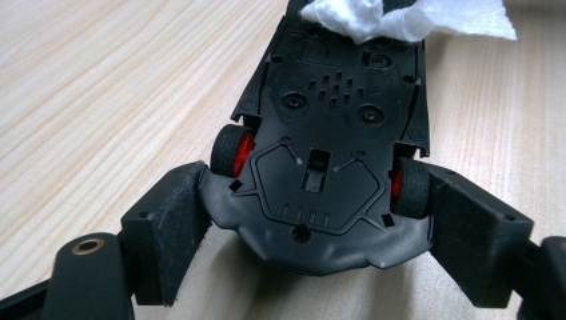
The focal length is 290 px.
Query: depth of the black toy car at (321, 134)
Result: 8.8 cm
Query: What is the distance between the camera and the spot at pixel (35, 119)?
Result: 15.4 cm
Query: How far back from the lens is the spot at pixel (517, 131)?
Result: 13.7 cm
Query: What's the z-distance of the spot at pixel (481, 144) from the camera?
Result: 13.4 cm
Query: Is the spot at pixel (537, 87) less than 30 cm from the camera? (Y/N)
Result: Y
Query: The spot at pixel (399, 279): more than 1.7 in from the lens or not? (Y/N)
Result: Y
